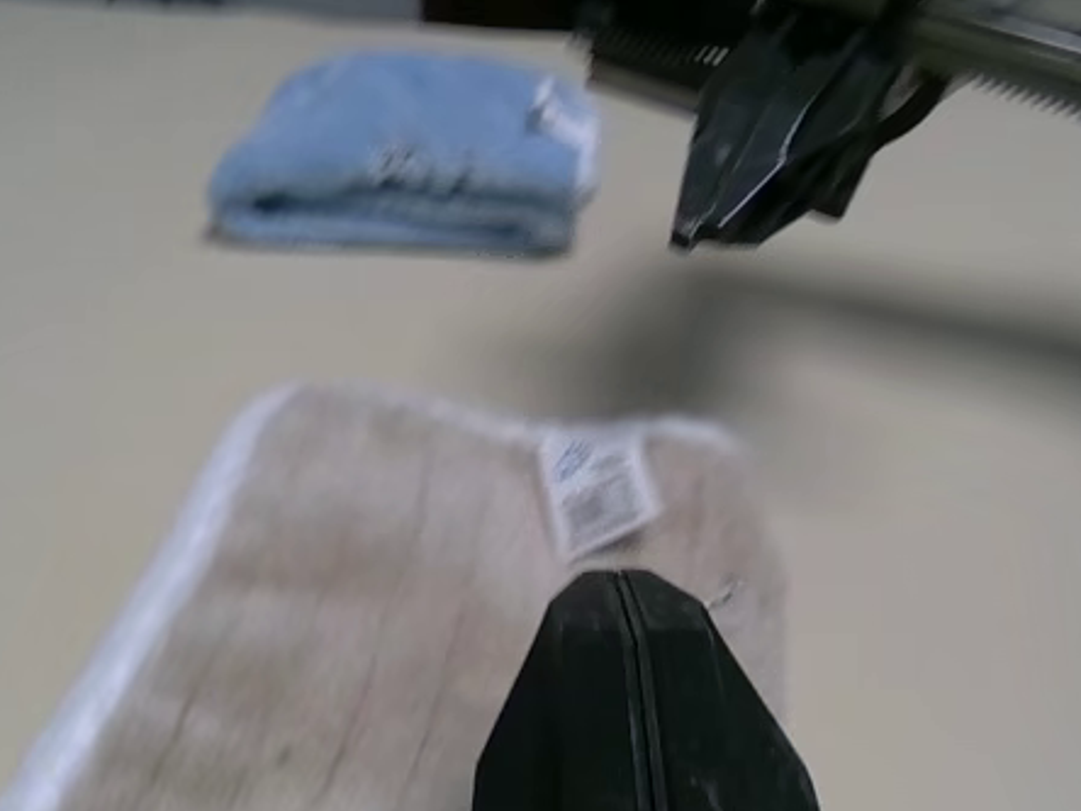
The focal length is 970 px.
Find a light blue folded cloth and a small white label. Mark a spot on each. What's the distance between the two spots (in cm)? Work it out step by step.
Light blue folded cloth: at (402, 147), depth ~ 39.0 cm
Small white label: at (595, 490), depth ~ 22.2 cm
Gap in the image plane ~ 15.7 cm
Depth gap = 39.0 - 22.2 = 16.8 cm
Straight-line distance = sqrt(gap in the image plane**2 + depth gap**2) = sqrt(15.7**2 + 16.8**2) = 23.0 cm
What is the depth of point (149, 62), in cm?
62.2
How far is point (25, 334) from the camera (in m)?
0.352
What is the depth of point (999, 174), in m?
0.501
